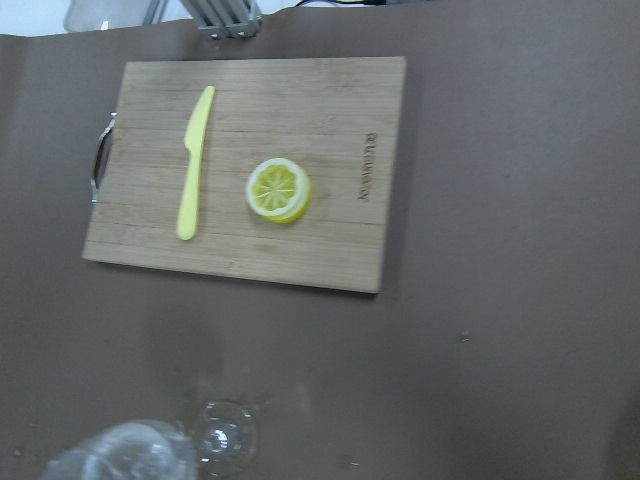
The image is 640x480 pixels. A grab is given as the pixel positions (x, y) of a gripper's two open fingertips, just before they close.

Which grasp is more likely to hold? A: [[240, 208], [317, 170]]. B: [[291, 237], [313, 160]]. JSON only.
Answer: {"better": "A", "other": "slips"}

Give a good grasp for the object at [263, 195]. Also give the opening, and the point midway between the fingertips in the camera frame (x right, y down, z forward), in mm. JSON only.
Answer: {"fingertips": [[248, 217], [309, 162]], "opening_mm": 84, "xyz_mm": [-43, -49, 466]}

